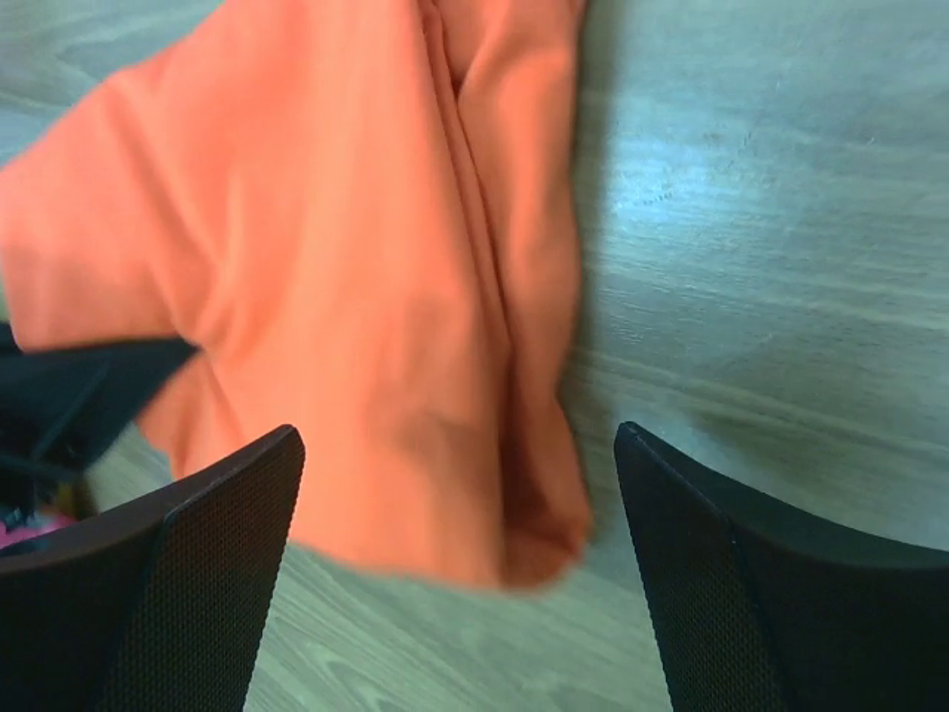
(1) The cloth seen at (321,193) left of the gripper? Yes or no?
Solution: yes
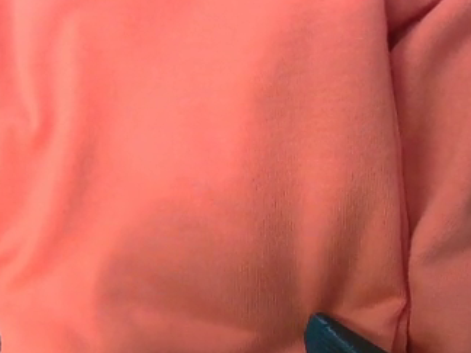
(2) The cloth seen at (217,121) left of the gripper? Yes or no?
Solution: no
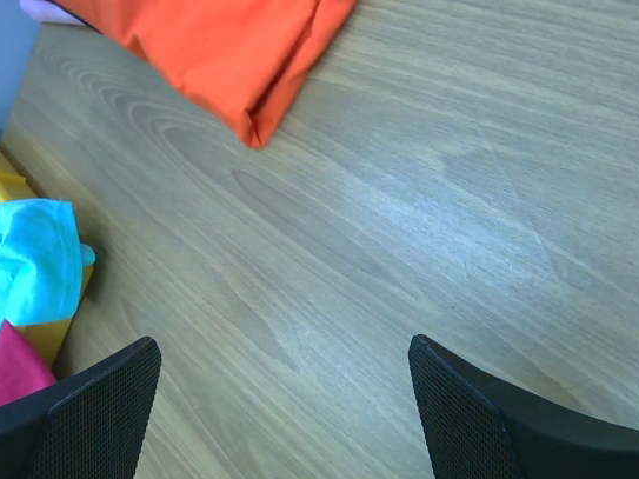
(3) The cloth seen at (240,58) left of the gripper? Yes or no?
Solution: yes
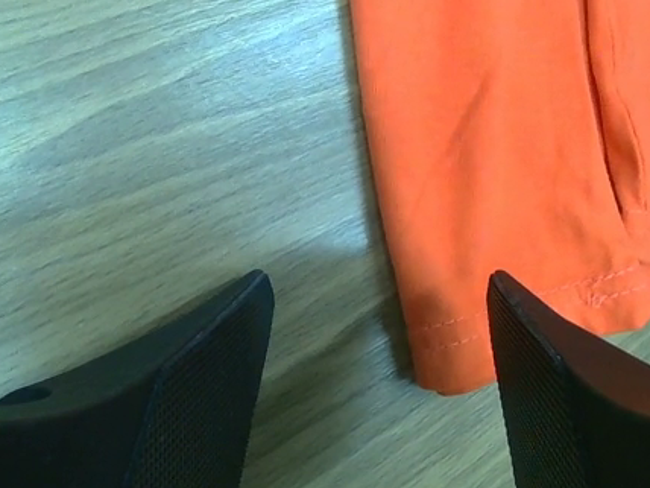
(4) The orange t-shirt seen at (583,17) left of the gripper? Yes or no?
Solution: no
